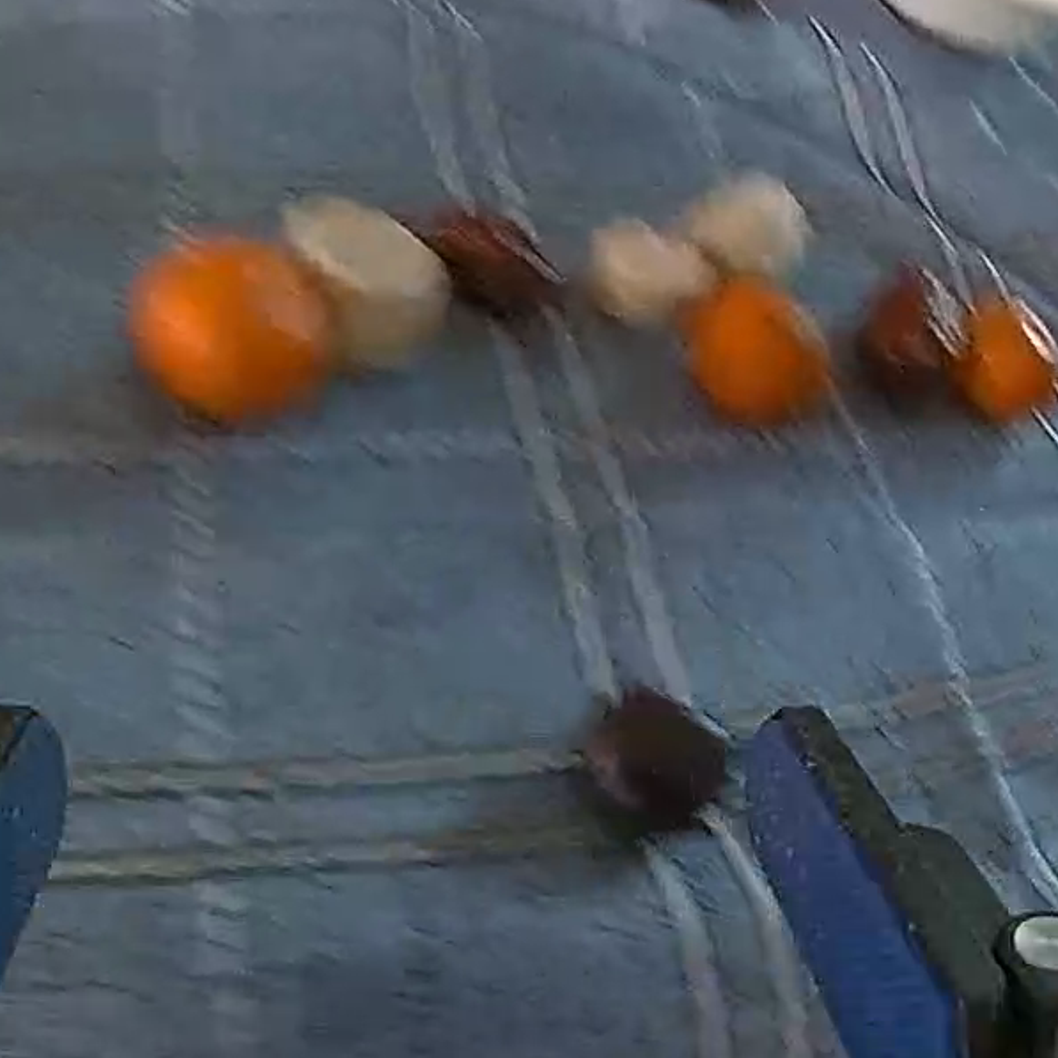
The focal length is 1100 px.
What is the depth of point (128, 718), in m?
0.168
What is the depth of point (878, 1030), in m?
0.073
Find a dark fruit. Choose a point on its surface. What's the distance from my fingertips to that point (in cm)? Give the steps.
Where the fingertips would meet: pixel (405, 712), depth ≈ 13.1 cm
Dark fruit: pixel (497, 270), depth ≈ 24.3 cm
Forward = object depth − fingertip depth = 24.3 − 13.1 = 11.2 cm
Right of the fingertips ≈ 2.0 cm
Down from the fingertips ≈ -7.0 cm
Total distance = √(forward² + right² + down²) = √(11.2² + 2.0² + (-7.0)²) = 13.4 cm
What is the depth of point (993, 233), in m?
0.323
